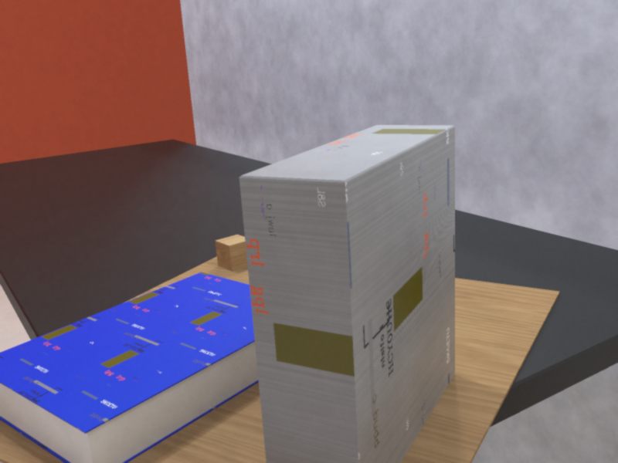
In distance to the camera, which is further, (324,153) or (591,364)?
(591,364)

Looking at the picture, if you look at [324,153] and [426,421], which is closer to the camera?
[324,153]

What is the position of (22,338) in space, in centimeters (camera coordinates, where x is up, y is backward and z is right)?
(-39.5, -240.7, -105.8)

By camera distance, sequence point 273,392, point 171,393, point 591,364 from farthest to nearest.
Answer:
point 591,364 > point 171,393 > point 273,392

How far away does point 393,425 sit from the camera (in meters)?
0.380

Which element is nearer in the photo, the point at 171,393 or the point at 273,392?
the point at 273,392

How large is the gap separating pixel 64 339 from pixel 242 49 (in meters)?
1.183

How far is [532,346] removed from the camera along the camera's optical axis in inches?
21.12

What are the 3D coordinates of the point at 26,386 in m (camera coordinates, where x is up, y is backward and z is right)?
(-0.106, -0.448, -0.194)

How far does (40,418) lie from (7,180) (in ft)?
3.696

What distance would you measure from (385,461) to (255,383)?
0.509 ft

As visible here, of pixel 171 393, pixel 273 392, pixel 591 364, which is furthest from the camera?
pixel 591 364

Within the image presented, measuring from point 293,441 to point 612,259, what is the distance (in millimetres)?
508

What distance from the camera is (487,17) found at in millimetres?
931

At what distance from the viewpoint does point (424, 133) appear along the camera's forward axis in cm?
41.4

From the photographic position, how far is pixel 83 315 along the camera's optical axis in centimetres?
66.0

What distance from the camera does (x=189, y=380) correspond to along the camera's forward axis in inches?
17.73

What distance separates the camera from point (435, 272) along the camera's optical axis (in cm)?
43.0

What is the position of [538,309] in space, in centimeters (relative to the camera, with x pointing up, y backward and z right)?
(-7.2, -60.0, 21.1)

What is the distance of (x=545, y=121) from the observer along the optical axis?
88.3 cm

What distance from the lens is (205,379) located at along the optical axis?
1.514ft

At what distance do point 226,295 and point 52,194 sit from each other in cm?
79.5

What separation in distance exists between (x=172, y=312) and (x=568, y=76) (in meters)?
0.597
